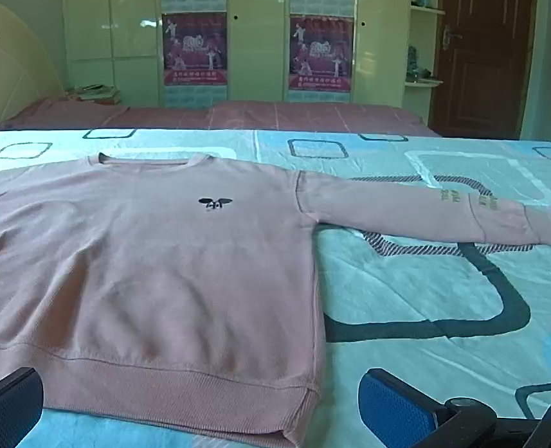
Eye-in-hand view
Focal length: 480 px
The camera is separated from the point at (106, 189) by 68.4 cm.
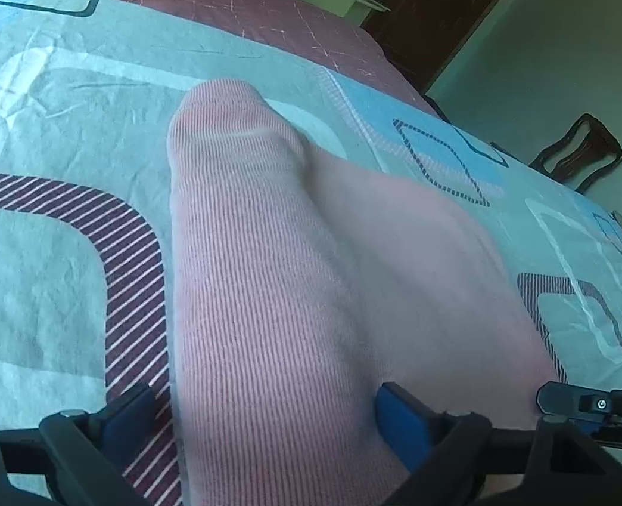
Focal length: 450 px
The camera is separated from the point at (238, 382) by 13.7 cm.
